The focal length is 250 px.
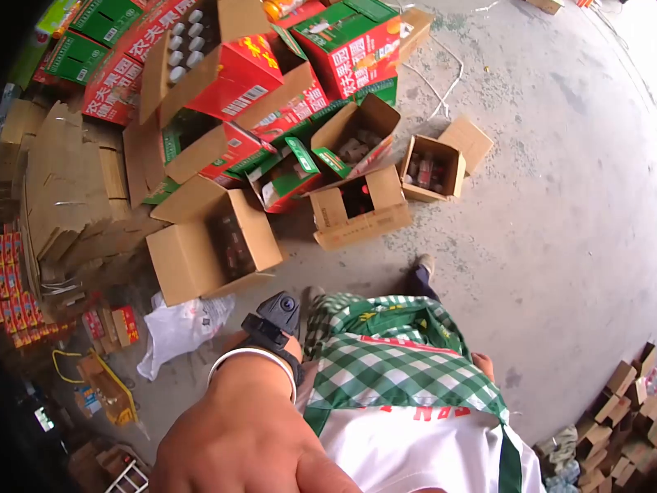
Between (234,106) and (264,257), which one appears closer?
(234,106)

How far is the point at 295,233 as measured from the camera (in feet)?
4.274

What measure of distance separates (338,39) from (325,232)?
2.117 feet

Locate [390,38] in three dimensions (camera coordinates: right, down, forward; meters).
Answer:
(0.172, -0.654, 0.576)

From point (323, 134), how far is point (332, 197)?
0.261 metres

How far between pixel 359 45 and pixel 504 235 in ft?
3.690

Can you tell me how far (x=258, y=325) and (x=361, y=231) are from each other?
2.484ft

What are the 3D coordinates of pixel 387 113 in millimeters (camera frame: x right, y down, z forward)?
(214, -510, 851)

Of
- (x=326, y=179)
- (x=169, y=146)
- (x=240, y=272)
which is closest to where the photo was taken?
(x=169, y=146)

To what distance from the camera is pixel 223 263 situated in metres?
1.326

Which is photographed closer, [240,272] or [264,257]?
[264,257]

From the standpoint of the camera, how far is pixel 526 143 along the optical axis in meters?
1.002

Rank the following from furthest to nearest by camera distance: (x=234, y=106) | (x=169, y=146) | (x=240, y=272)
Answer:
1. (x=240, y=272)
2. (x=169, y=146)
3. (x=234, y=106)

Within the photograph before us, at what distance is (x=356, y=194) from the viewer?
38.55 inches

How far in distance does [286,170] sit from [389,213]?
1.826 feet

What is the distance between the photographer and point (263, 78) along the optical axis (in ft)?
1.553

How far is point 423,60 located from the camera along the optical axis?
1.066 m

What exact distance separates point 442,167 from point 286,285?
98.9 centimetres

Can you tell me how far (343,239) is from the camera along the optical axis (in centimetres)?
94.3

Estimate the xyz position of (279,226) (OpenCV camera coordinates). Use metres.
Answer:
(-0.257, -0.105, 1.307)

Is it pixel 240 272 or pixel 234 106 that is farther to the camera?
pixel 240 272

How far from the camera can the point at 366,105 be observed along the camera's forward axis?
2.957 feet

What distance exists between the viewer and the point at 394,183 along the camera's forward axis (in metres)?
0.885
